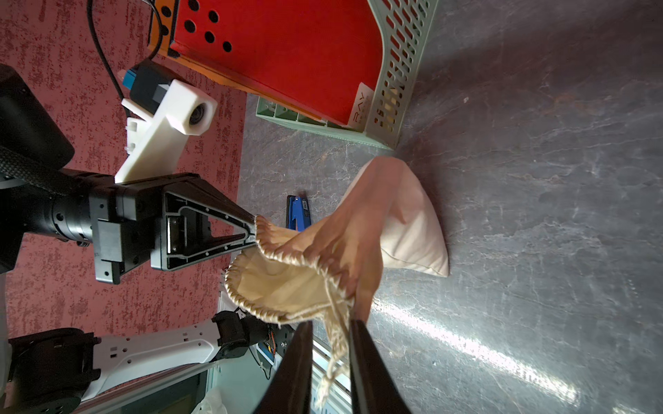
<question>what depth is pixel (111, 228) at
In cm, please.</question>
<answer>The camera is 15.3 cm from pixel (111, 228).</answer>
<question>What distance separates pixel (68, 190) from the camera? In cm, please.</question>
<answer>Its depth is about 17.7 cm.</answer>
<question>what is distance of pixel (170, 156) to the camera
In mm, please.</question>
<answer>Its depth is about 200 mm.</answer>
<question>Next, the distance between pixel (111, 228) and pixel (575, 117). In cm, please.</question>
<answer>Around 43.0 cm, point to point.</answer>
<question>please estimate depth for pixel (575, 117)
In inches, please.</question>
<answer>9.7 in or so.</answer>
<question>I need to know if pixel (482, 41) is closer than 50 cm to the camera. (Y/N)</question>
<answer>Y</answer>
